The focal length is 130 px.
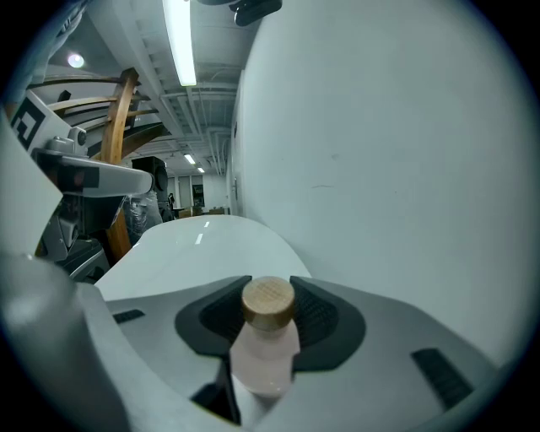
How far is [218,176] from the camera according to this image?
3.327m

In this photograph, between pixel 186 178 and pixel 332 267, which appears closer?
pixel 332 267

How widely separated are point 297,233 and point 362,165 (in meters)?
0.199

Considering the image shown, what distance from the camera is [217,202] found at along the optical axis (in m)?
3.410

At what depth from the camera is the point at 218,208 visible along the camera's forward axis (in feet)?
11.192

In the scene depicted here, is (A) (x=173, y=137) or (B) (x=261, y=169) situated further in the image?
(A) (x=173, y=137)

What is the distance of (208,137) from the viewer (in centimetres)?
177.7

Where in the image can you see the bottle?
[267,342]

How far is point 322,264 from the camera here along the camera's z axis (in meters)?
0.213

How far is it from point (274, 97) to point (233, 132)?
4.242 feet

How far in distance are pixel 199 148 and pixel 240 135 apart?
206.9 cm

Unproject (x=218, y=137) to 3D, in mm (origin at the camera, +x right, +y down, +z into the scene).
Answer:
(-873, -1271, 1825)

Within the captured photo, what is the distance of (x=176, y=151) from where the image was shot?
2291 mm

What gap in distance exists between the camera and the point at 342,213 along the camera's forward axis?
0.165 metres

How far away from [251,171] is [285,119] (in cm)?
40.0

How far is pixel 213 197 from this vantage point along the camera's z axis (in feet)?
11.011

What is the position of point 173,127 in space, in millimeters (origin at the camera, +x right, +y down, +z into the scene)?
(-1462, -1294, 1409)

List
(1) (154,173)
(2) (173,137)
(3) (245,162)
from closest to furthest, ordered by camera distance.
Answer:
(3) (245,162)
(1) (154,173)
(2) (173,137)
